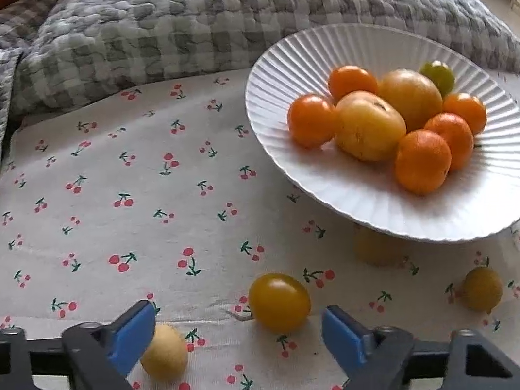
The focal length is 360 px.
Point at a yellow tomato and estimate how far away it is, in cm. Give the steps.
Pixel: (278, 301)
Endpoints: (251, 284), (306, 319)
Apparent span = √((306 - 251)² + (319 - 284)²) = 65 px
Real span ≈ 3.3 cm
Depth = focal length · real span / apparent span = 360 · 3.3 / 65 = 18.3 cm
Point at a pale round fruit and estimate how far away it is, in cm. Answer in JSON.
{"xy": [164, 353], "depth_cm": 16.2}
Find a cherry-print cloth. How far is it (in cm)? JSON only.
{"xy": [132, 204], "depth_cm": 23.2}
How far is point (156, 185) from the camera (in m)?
0.239
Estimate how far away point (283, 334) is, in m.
0.182
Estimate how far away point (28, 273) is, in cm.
20.8
